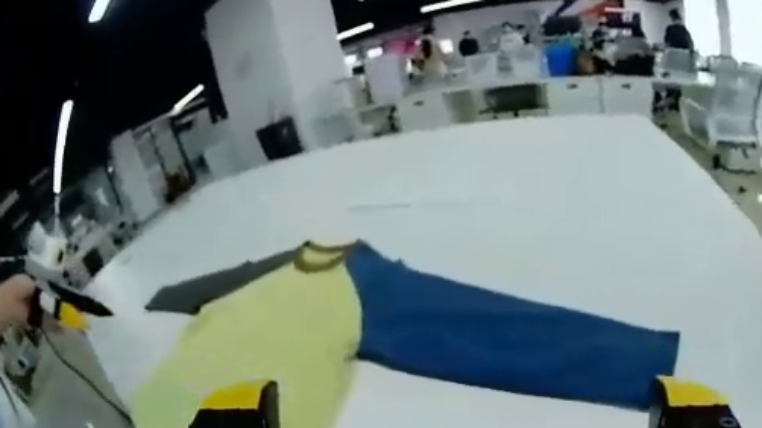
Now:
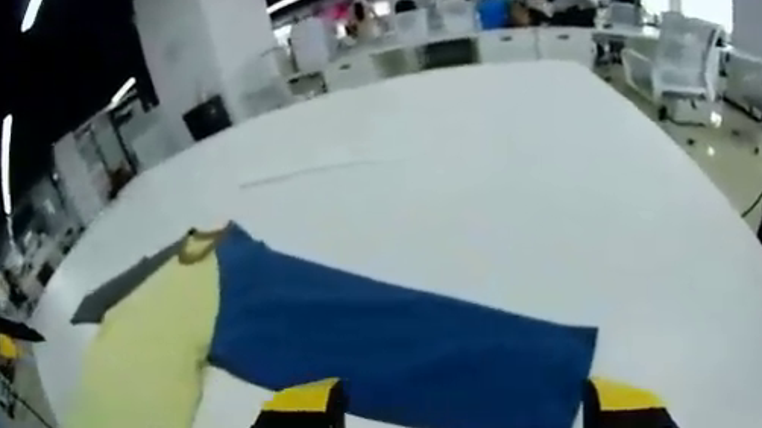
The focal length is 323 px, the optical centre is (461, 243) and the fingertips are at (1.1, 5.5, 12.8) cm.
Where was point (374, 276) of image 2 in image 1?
[503, 292]
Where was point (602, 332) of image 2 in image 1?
[682, 336]
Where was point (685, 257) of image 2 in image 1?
[734, 289]
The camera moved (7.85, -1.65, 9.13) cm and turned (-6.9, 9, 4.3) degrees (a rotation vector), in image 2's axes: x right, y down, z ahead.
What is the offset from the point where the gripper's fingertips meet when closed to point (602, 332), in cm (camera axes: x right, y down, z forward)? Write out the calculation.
Match in image 1: (682, 336)
Lens distortion: too large to triangulate
Depth by eye ~ 19.8 cm
Right of the camera ~ 9.5 cm
Down from the camera ~ 6.0 cm
Offset = (right, down, depth) - fingertips = (9.5, 6.0, 19.8) - (1.1, 5.5, 12.8) = (8.4, 0.5, 7.0) cm
Would closing now pinch that exact spot? no
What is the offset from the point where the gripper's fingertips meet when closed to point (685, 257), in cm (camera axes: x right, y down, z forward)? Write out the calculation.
Match in image 1: (734, 289)
Lens distortion: too large to triangulate
Depth by eye ~ 23.1 cm
Right of the camera ~ 19.4 cm
Down from the camera ~ 1.2 cm
Offset = (right, down, depth) - fingertips = (19.4, 1.2, 23.1) - (1.1, 5.5, 12.8) = (18.3, -4.3, 10.3) cm
Would closing now pinch that exact spot? no
